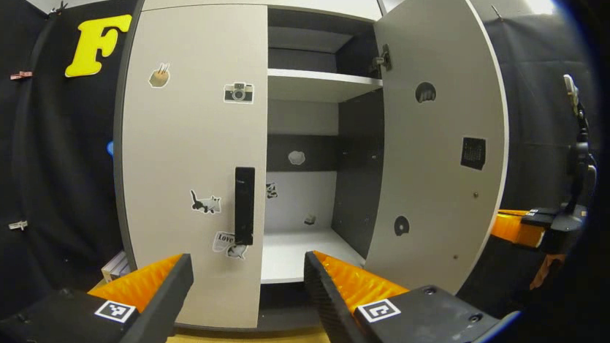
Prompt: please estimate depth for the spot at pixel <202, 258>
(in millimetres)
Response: roughly 388 millimetres

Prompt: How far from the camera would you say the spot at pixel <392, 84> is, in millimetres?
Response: roughly 400 millimetres

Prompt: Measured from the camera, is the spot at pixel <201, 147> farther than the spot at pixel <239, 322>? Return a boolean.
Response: false

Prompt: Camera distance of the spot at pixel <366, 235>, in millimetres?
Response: roughly 525 millimetres

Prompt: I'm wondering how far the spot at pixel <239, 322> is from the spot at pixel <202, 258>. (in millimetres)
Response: roughly 252 millimetres

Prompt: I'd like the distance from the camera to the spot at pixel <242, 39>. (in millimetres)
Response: roughly 338 millimetres

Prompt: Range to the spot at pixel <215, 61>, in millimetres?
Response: roughly 331 millimetres

